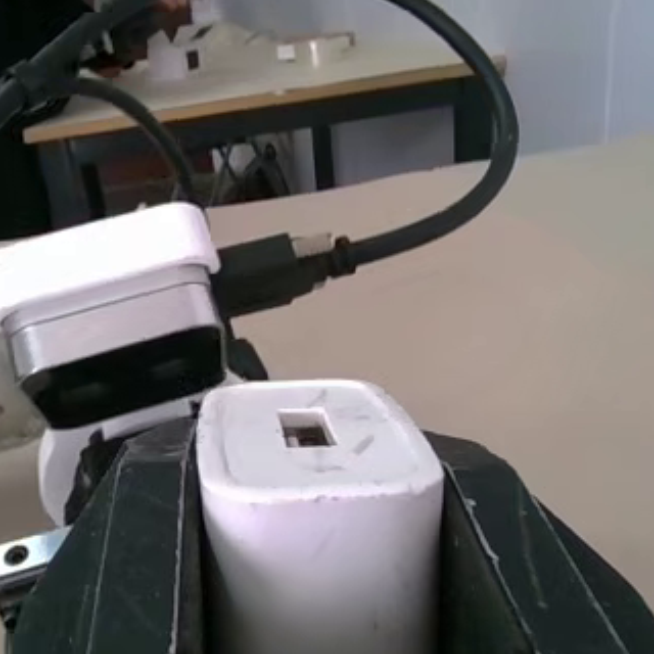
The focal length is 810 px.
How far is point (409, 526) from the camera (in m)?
0.070
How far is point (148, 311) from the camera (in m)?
0.160
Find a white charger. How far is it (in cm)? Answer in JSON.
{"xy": [313, 556], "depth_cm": 7.0}
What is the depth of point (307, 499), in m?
0.069
